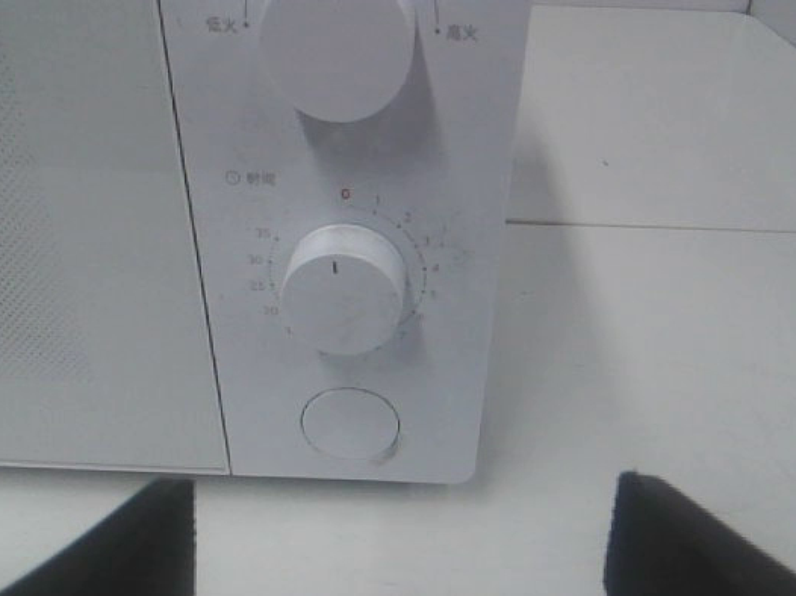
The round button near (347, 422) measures 35 millimeters across.
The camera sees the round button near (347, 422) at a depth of 272 millimeters.
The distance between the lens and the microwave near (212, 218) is 227 millimeters.
